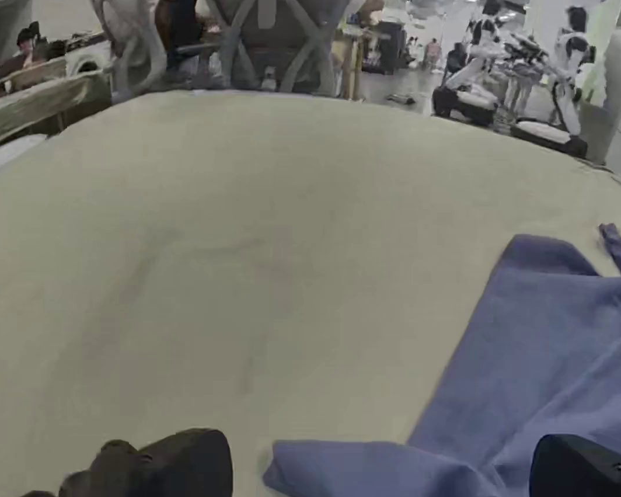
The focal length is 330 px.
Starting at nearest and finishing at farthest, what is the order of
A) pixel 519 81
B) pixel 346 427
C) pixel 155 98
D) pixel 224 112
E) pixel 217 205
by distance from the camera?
pixel 346 427, pixel 217 205, pixel 224 112, pixel 155 98, pixel 519 81

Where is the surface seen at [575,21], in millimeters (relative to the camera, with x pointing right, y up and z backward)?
(2082, 2079, -1792)

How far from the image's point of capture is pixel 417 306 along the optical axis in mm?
231

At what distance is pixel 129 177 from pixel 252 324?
332mm

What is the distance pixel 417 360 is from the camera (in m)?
0.191

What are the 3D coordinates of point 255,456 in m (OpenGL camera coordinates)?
(-0.032, -0.103, -0.146)

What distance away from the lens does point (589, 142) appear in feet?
8.229

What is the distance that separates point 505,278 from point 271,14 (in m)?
1.194

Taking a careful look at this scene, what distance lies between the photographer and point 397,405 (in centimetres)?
16.7

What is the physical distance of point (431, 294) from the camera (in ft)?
0.796

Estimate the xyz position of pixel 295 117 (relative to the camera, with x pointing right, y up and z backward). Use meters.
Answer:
(-0.041, 0.287, -0.706)

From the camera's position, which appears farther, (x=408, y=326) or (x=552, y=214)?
(x=552, y=214)

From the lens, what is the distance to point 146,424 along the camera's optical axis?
0.514 ft

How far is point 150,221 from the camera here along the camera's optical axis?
32.3 centimetres

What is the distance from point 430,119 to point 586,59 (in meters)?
2.481

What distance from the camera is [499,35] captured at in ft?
8.584

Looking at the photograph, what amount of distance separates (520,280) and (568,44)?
9.963ft

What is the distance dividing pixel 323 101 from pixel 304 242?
0.757m

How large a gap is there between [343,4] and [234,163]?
0.956 metres

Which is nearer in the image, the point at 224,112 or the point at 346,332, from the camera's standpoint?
the point at 346,332

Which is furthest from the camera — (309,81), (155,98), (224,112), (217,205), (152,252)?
(309,81)

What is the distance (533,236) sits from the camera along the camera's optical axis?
29.5 cm

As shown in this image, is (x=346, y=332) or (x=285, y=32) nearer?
(x=346, y=332)
